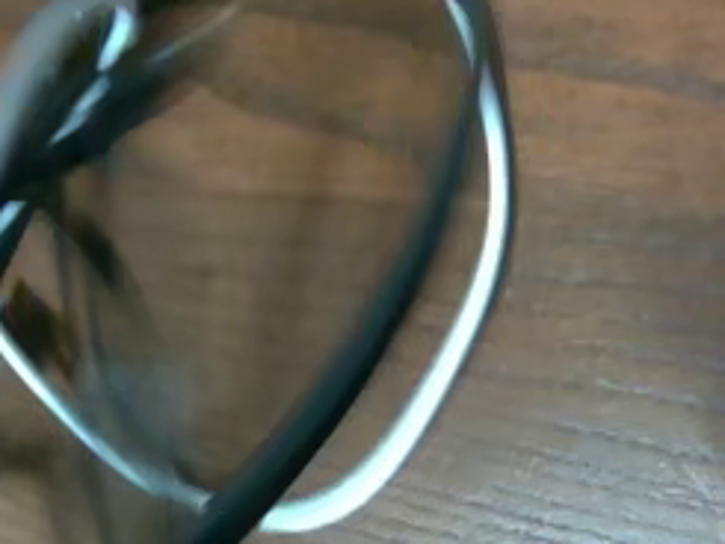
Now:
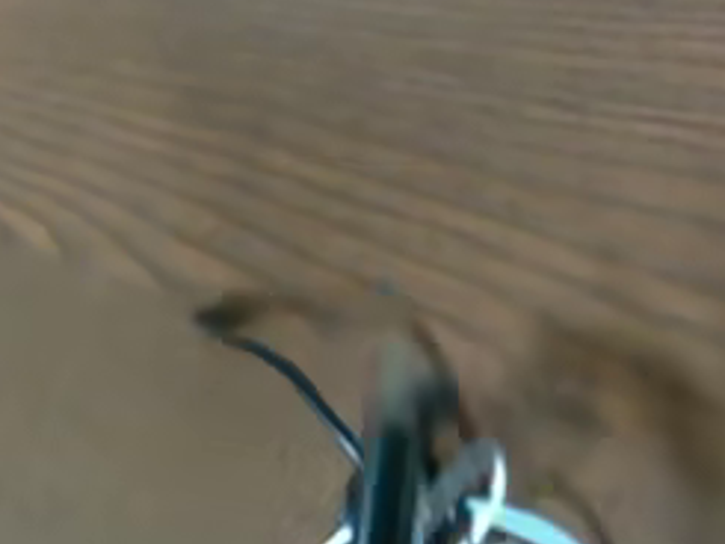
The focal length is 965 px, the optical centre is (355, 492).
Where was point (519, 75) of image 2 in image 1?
out of view
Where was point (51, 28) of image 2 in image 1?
out of view
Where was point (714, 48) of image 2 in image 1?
out of view
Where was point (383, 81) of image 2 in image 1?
out of view
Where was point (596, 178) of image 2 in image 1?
out of view
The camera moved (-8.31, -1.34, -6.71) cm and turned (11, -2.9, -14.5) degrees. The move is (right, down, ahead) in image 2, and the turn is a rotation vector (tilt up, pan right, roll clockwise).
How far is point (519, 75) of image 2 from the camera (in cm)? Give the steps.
In image 1: out of view, so can't triangulate
Estimated depth ≈ 30.8 cm
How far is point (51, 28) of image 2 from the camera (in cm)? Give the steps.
In image 1: out of view, so can't triangulate
Estimated depth ≈ 48.1 cm
